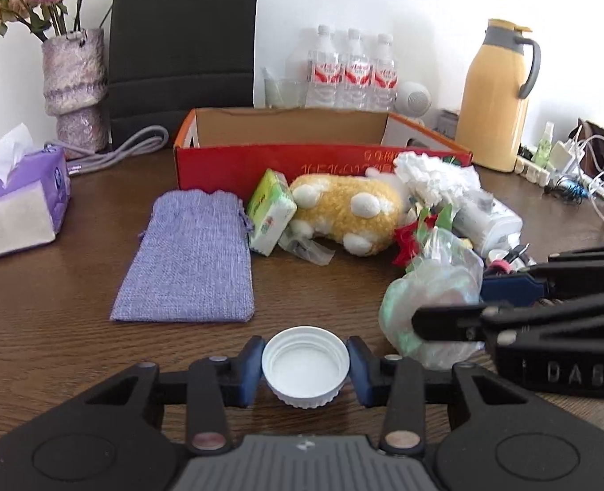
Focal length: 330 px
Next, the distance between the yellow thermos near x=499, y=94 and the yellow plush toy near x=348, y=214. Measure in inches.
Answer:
roughly 19.0 in
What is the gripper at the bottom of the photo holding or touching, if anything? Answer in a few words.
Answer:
A round white cap
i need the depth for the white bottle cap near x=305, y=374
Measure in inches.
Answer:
roughly 5.1 in
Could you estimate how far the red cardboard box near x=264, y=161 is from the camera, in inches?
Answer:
roughly 12.0 in
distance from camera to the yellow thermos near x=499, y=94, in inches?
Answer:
roughly 19.2 in
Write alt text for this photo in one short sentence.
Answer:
A black robot gripper with blue fingertips works at a cluttered dark wooden table.
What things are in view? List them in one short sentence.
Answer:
In view are a gripper, a white cap, a purple pouch, a tissue pack, a plush toy, a red-sided box, plastic bottles, a yellow thermos, a vase of flowers, a purple tissue package, cords and a plastic bag.
